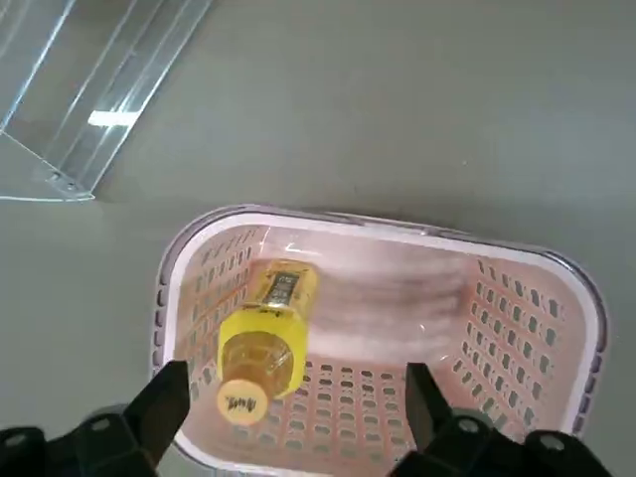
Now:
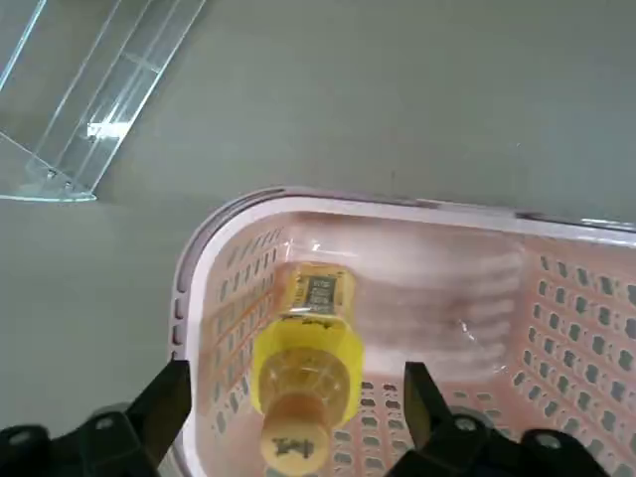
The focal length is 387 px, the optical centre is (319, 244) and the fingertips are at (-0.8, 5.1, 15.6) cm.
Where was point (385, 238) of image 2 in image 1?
[346, 244]
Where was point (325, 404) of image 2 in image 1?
[269, 375]
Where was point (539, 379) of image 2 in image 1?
[471, 365]
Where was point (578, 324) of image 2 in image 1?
[500, 320]
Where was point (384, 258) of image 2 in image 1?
[345, 259]
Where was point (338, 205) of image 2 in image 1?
[299, 221]
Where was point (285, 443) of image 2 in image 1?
[235, 400]
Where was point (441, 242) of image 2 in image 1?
[396, 249]
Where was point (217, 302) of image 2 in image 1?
[193, 293]
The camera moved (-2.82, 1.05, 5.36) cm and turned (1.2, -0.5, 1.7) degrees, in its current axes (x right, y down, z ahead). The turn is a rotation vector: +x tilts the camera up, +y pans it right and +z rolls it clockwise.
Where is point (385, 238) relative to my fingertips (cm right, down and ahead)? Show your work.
Match in image 1: (346, 244)
Lens distortion: small
With the camera's turn undone = (346, 244) rotated by (-1.2, 0.5, -1.7) degrees = (350, 251)
Disparity in x = 350 - 385 = -35 px
Pixels from centre = 350 - 319 = 31 px
Depth = (focal length · move right - pixels from centre · move ahead) / disparity = (387 · (-2.82) - 31 · 5.36) / (-35) = (-1091.34 - 166.16) / (-35) = -1257.5 / (-35) = 35.9 cm
Right of the camera = (x - centre x) · depth / focal length = (385 - 319) · 35.9 / 387 = 6.1 cm
Down from the camera = (y - centre y) · depth / focal length = (238 - 244) · 35.9 / 387 = -0.6 cm
From the fingertips = (right, down, depth) - fingertips = (6.1, -0.6, 35.9) - (-0.8, 5.1, 15.6) = (6.9, -5.7, 20.3) cm
Is that point where the fingertips would close? no
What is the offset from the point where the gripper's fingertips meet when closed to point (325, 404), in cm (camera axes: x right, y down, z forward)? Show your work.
Match in image 1: (269, 375)
Lens distortion: small
With the camera's turn undone = (269, 375) rotated by (-1.2, 0.5, -1.7) degrees = (276, 385)
Disparity in x = 276 - 325 = -49 px
Pixels from centre = 276 - 319 = -43 px
Depth = (focal length · move right - pixels from centre · move ahead) / disparity = (387 · (-2.82) - (-43) · 5.36) / (-49) = (-1091.34 - (-230.48)) / (-49) = -860.86 / (-49) = 17.6 cm
Right of the camera = (x - centre x) · depth / focal length = (325 - 319) · 17.6 / 387 = 0.3 cm
Down from the camera = (y - centre y) · depth / focal length = (404 - 244) · 17.6 / 387 = 7.3 cm
From the fingertips = (right, down, depth) - fingertips = (0.3, 7.3, 17.6) - (-0.8, 5.1, 15.6) = (1.1, 2.2, 2.0) cm
Is that point where the fingertips would close? no
